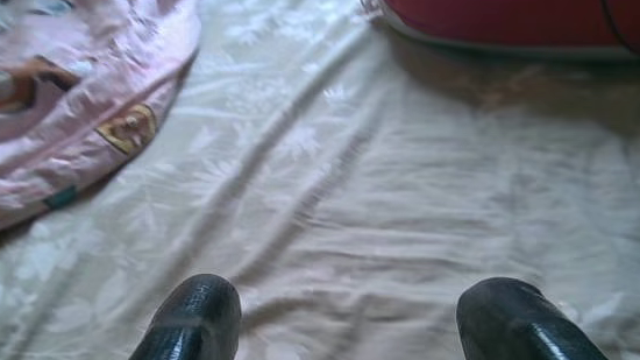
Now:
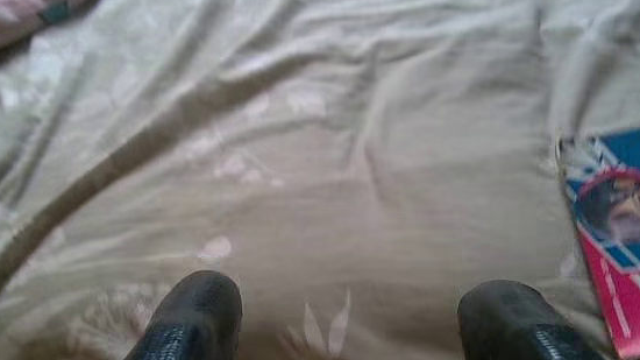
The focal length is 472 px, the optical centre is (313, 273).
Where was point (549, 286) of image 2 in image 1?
out of view
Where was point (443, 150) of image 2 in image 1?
out of view
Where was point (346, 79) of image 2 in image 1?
[329, 336]
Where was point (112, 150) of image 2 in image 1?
out of view
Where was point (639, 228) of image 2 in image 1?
out of view
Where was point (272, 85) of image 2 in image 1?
[255, 330]
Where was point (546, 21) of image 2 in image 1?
hidden
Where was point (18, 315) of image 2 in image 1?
out of view
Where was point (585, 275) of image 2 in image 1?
out of view
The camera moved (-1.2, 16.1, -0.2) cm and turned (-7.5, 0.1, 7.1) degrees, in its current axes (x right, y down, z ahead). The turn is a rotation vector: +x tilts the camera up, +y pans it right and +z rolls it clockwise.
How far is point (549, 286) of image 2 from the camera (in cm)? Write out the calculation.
Same point in image 1: out of view, so can't triangulate
Depth ≈ 28.0 cm
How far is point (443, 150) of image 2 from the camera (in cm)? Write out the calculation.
Same point in image 1: out of view, so can't triangulate
Depth ≈ 34.0 cm
